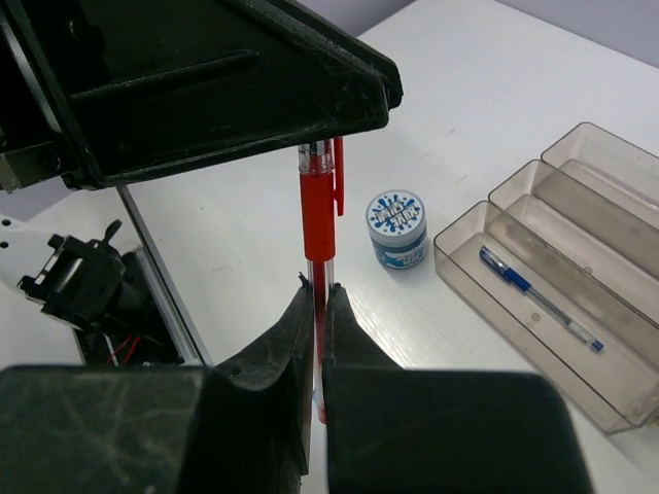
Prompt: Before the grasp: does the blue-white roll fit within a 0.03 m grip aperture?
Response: nope

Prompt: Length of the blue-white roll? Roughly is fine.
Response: 0.09 m

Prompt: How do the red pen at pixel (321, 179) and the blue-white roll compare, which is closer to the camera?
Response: the red pen

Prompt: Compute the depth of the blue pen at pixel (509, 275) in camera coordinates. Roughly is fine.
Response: 0.43 m

